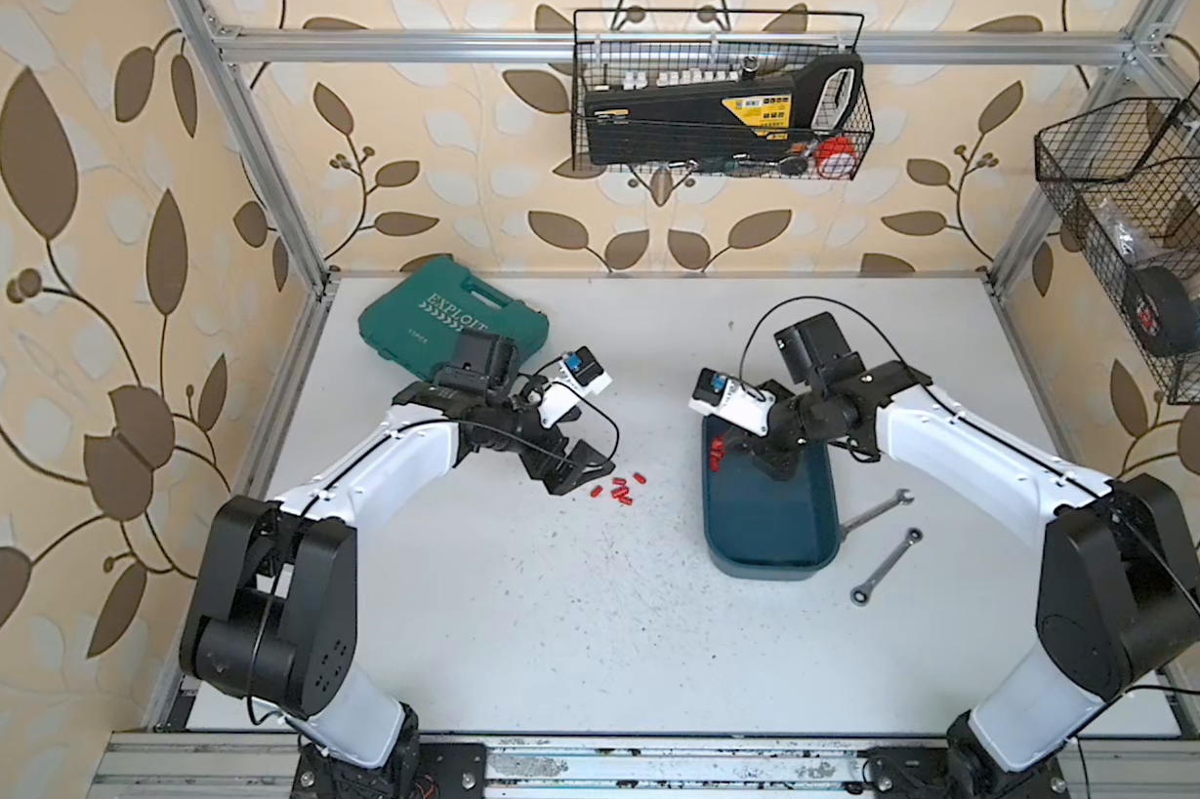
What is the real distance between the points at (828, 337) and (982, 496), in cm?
22.6
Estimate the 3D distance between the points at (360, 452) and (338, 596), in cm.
12.6
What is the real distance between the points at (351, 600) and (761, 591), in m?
0.561
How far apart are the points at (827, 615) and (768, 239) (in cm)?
60.8
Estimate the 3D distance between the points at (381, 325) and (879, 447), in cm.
76.5
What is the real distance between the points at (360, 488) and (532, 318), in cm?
61.7
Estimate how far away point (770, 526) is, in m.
0.942
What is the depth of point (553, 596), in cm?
88.9
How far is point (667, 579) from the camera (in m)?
0.902
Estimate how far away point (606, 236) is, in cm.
120.6
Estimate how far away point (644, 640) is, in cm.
85.5
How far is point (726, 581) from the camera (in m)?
0.894
